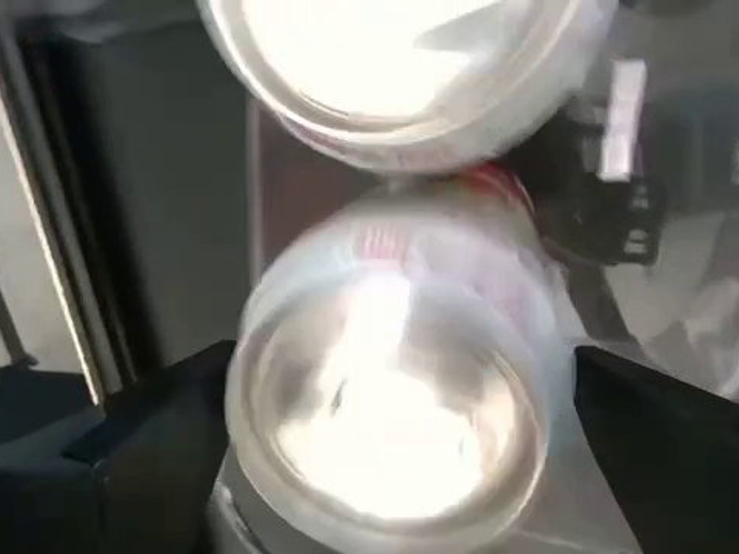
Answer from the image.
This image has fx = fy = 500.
How far off is point <498, 353> from whoever took this picture in centimetres? -> about 7.8cm
Estimate the distance from the camera to the pink-and-white can near <391, 407>. [centimetres] -> about 8.2cm
Please compute the straight-line distance between point <498, 353> and the pink-and-white can near <391, 407>. [centimetres] -> about 2.0cm
Need the farther of point <545, 146> and point <579, 514> from the camera. -> point <579, 514>
depth of point <615, 297>
[centimetres] -> about 19.3cm
Which object, point <108, 150> or point <194, 470>, has more distance to the camera? -> point <108, 150>
What distance separates point <476, 270> from the camera in centimetres? -> about 8.4cm
